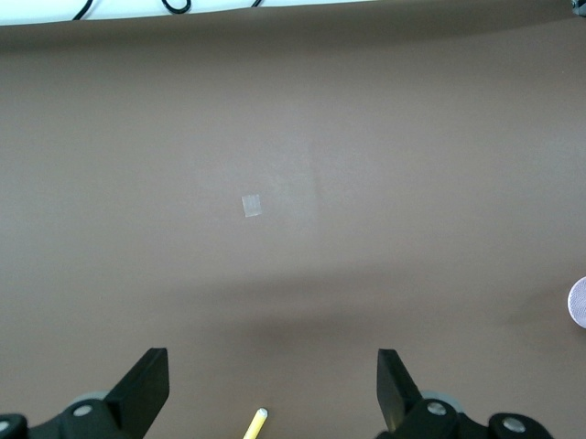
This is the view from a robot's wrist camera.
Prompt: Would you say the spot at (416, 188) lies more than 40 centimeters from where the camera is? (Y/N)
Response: Y

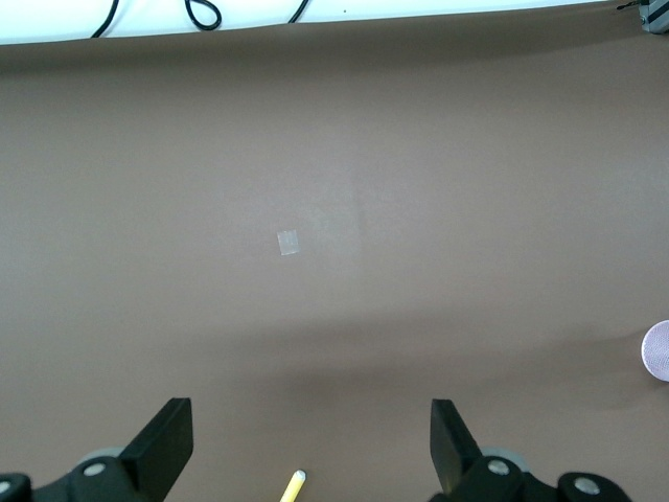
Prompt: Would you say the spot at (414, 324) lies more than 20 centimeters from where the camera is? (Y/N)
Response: Y

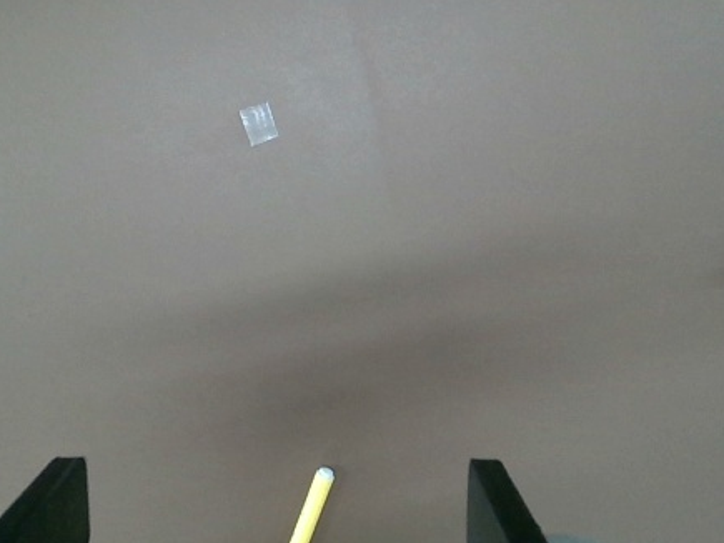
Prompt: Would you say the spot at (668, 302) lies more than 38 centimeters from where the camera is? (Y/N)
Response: Y

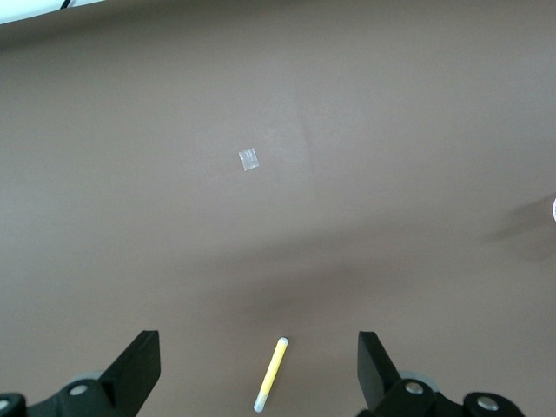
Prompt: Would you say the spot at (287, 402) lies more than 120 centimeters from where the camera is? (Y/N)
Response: N

